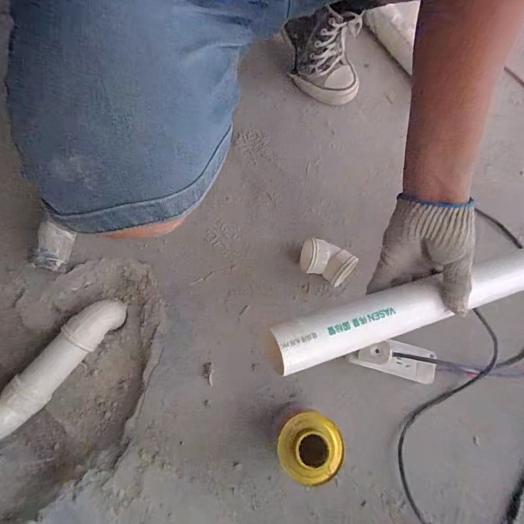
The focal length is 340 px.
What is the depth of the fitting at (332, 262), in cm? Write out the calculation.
Edges: (301, 249), (351, 273)
True span ≈ 8.8 cm
Apparent span = √((351 − 301)² + (273 − 249)²) = 55 px
Depth = focal length × true span ÷ apparent span = 340 × 8.8 ÷ 55 = 54.4 cm
